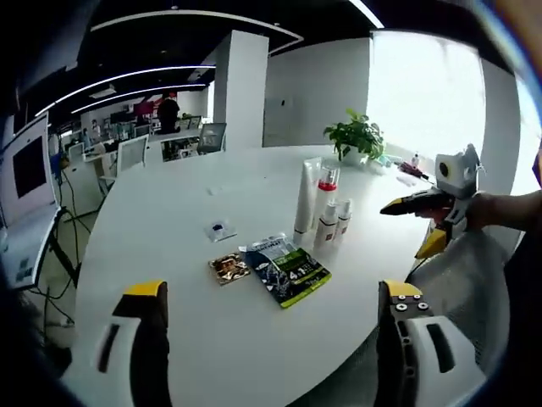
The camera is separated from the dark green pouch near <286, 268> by 31cm.
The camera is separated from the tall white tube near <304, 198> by 33cm.
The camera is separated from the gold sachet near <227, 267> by 31cm.
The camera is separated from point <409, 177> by 99cm.
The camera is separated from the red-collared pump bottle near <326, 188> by 36cm.
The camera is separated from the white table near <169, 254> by 32cm.
